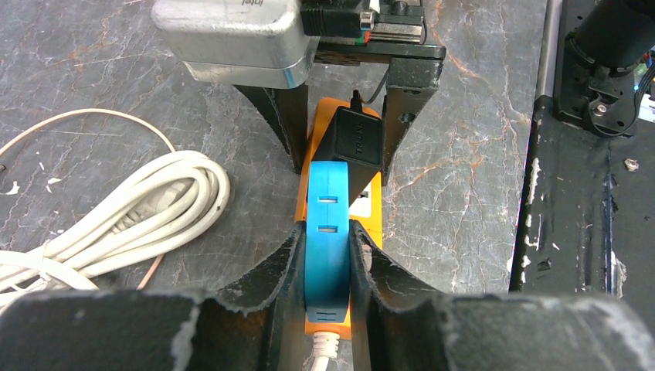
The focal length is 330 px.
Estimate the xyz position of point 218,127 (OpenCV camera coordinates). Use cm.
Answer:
(-9.4, -4.8, 27.2)

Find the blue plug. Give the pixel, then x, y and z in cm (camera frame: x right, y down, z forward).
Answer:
(327, 209), at (-0.2, 0.9, 13.1)

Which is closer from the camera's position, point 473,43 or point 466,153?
point 466,153

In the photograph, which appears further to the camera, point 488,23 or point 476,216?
point 488,23

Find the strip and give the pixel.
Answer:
[320,127]

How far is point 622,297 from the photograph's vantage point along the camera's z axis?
22.8 centimetres

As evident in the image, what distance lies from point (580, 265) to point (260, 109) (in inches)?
9.84

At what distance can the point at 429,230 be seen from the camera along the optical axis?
0.245 m

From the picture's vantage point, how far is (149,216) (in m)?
0.210

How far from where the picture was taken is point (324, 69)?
31.1 centimetres

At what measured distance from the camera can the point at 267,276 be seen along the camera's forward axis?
0.086 metres

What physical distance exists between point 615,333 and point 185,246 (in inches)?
9.21

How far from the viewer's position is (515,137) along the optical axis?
291 millimetres

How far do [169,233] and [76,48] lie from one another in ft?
0.745

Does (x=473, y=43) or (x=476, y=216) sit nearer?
(x=476, y=216)

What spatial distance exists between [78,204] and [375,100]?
0.244 metres

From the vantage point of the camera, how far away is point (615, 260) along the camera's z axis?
241 mm

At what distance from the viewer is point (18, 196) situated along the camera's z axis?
0.233 m

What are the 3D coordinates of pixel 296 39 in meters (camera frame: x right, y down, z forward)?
(-0.010, -0.039, 0.088)
